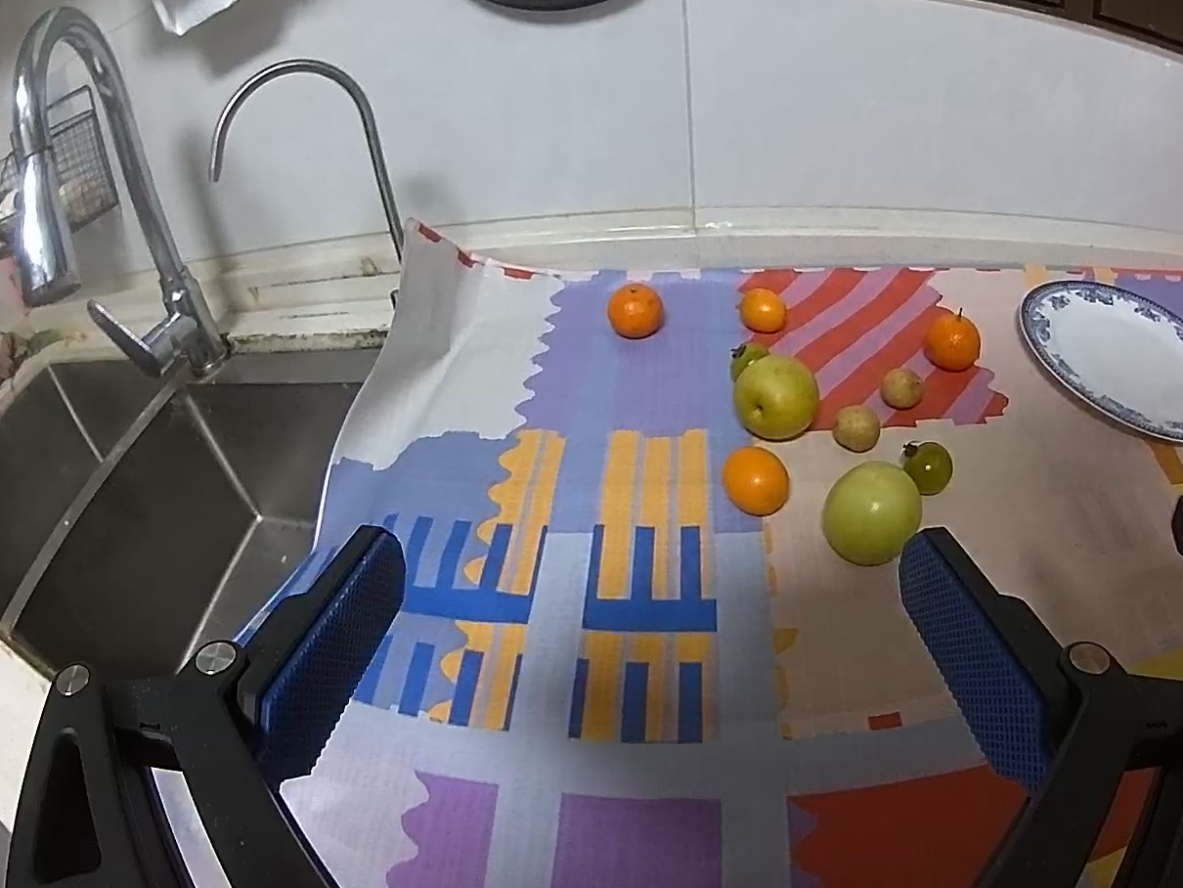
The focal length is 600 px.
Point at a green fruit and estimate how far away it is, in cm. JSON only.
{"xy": [873, 510], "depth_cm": 25.5}
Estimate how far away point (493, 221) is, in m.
0.503
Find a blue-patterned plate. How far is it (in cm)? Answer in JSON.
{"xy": [1139, 364], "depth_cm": 37.1}
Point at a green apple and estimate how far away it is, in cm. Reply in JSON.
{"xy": [775, 395], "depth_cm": 32.3}
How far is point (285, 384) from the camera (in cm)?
46.0
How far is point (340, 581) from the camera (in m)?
0.083
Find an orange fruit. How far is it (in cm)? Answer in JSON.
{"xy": [754, 474], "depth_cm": 29.4}
